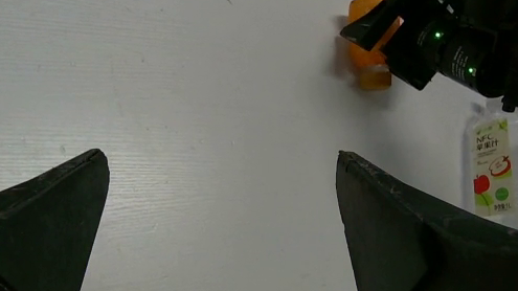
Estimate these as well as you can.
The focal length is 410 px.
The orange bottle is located sixteen inches from the end effector's fingertips.
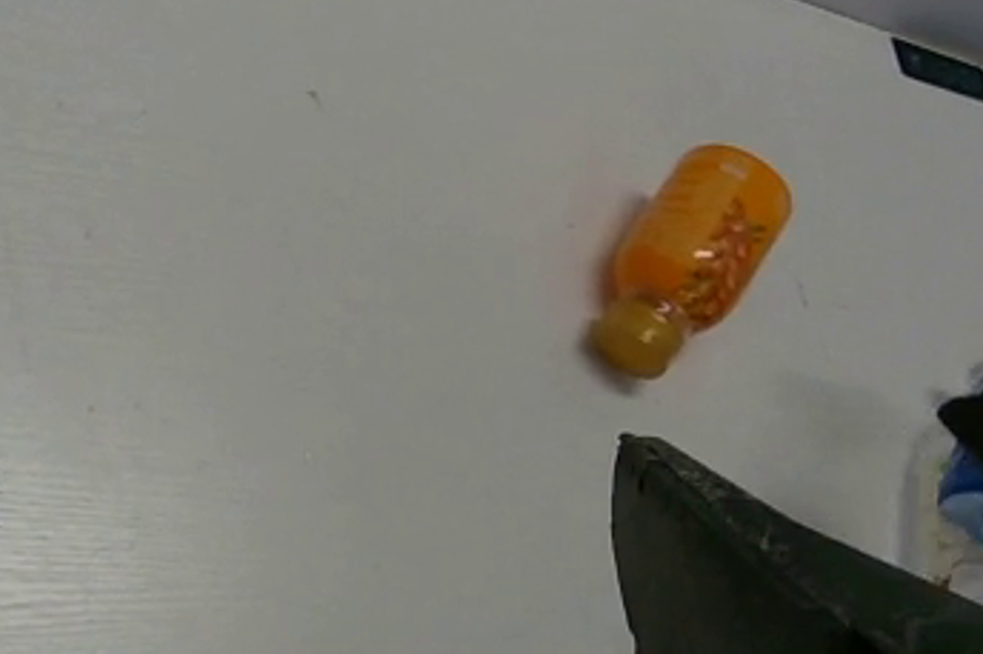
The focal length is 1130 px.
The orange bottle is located seventeen inches from the end effector's fingertips.
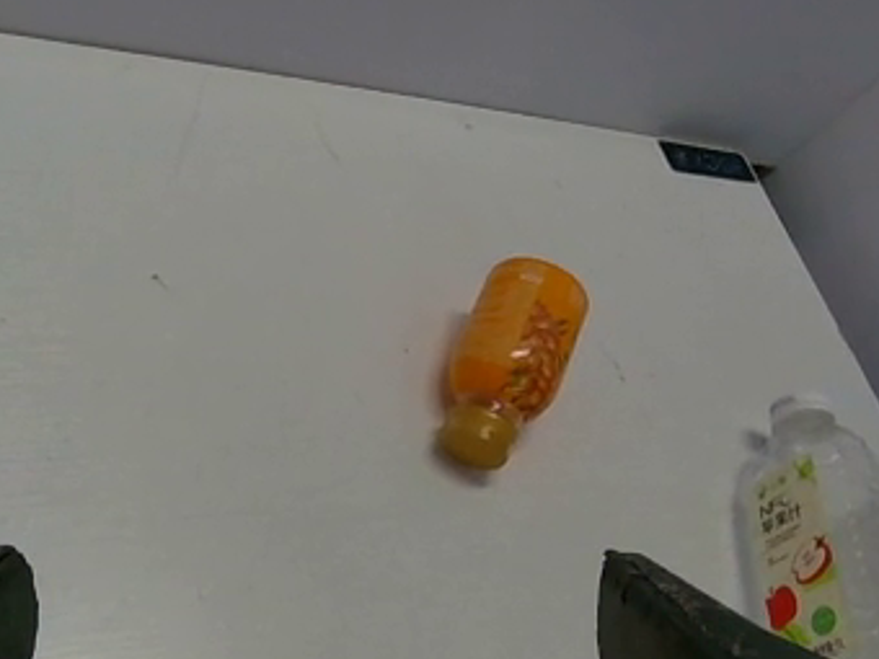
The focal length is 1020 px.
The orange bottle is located seventeen inches from the end effector's fingertips.
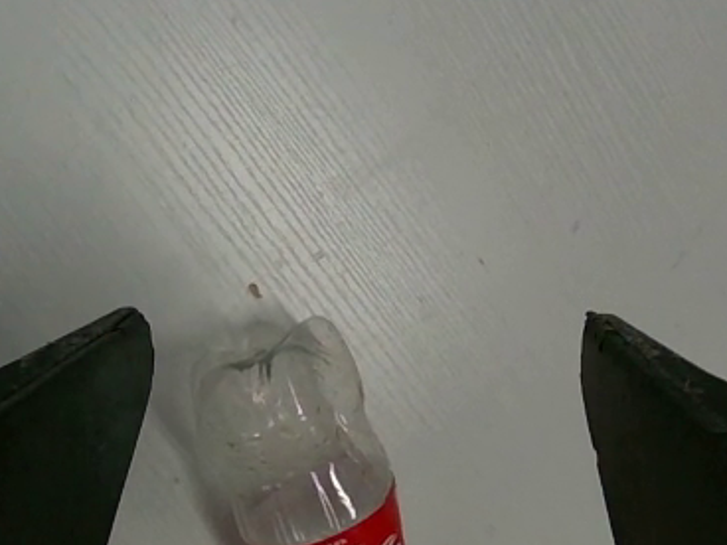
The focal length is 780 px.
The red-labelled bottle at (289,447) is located five inches from the end effector's fingertips.
